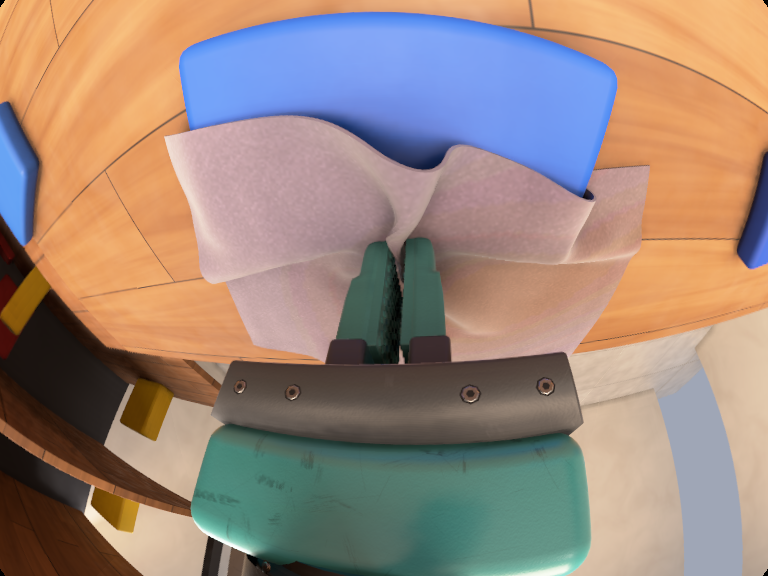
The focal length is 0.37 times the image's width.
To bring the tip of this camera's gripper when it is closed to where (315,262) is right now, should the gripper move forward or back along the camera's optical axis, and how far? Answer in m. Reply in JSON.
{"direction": "forward", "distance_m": 0.033}

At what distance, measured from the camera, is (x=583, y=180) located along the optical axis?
8.9 centimetres

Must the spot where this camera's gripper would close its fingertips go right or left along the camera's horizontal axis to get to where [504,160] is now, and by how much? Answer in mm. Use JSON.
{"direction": "right", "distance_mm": 33}

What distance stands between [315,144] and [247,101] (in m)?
0.03

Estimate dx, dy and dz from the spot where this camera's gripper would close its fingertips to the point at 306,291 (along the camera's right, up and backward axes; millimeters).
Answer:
(-61, -10, -54)

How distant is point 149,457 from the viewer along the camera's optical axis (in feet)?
3.79

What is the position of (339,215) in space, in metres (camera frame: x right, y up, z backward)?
(-0.018, 0.029, -0.112)

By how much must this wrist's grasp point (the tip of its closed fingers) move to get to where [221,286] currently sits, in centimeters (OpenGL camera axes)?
(-13.1, -0.6, -6.1)

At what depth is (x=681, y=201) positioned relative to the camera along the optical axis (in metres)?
0.10

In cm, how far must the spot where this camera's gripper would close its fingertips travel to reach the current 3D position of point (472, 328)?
8.4

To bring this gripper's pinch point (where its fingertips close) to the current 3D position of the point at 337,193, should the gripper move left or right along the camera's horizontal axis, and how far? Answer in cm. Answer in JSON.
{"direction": "left", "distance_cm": 2.7}

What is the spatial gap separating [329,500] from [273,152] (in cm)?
10.9

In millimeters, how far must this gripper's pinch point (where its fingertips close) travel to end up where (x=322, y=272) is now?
61

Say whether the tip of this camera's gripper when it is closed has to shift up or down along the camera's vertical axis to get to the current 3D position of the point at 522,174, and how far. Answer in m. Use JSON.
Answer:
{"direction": "up", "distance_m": 0.034}

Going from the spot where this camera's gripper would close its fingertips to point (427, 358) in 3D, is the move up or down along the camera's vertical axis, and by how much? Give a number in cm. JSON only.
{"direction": "down", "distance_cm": 2.6}

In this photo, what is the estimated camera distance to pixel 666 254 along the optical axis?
13.0cm

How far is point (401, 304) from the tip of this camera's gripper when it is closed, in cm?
1.5

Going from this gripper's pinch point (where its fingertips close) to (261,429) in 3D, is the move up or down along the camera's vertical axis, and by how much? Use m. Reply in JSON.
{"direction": "down", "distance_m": 0.044}

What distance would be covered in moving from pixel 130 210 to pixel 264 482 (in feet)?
0.68

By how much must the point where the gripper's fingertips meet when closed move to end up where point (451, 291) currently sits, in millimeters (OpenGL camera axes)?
(26, -9, -18)
